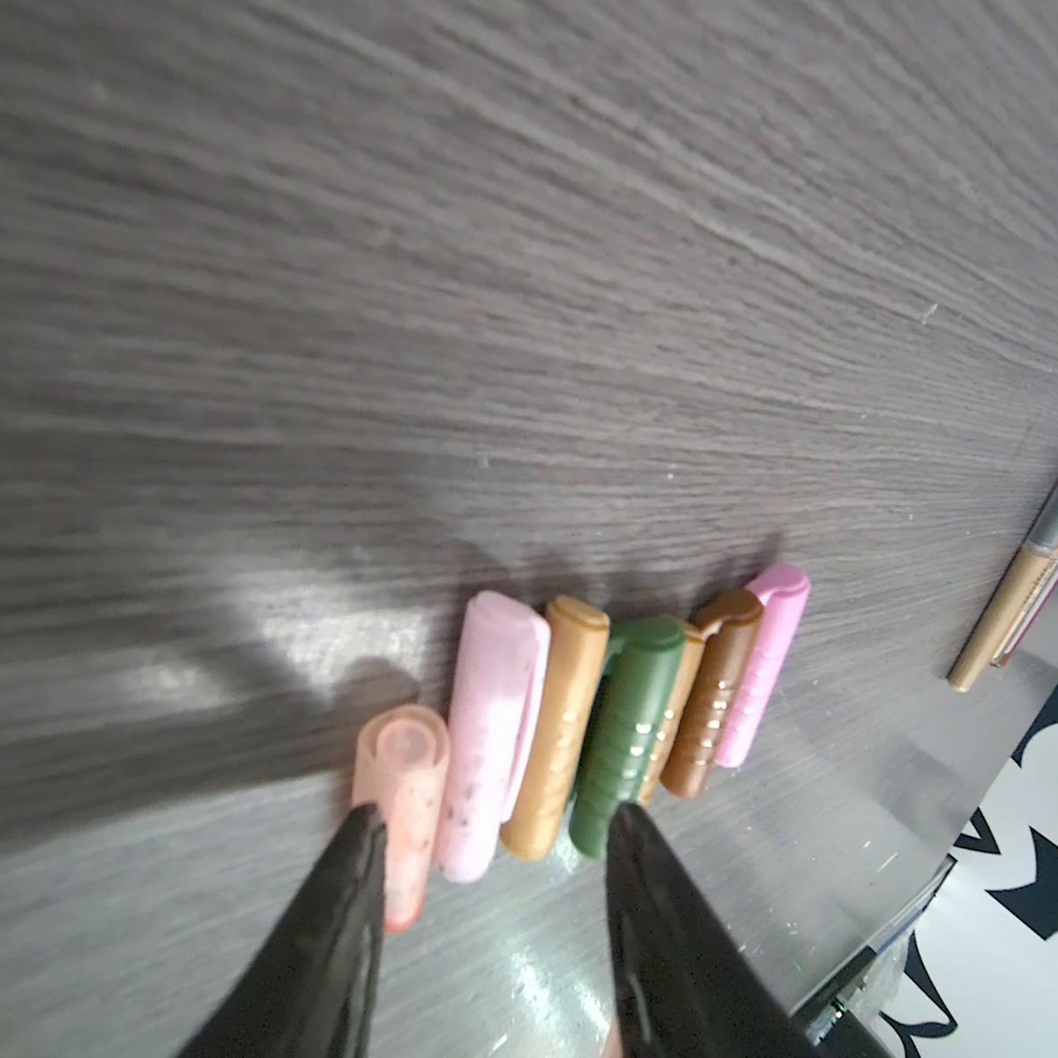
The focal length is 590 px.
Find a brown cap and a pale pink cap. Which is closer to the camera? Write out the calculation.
Brown cap: pixel (732, 614), depth ≈ 14.2 cm
Pale pink cap: pixel (403, 740), depth ≈ 10.1 cm
Compare the depths: 10.1 < 14.2
Closer: pale pink cap
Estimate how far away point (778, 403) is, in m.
0.131
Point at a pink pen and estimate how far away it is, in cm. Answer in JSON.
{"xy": [502, 641], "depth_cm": 9.8}
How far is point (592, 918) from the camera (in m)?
0.193
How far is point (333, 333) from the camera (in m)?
0.073
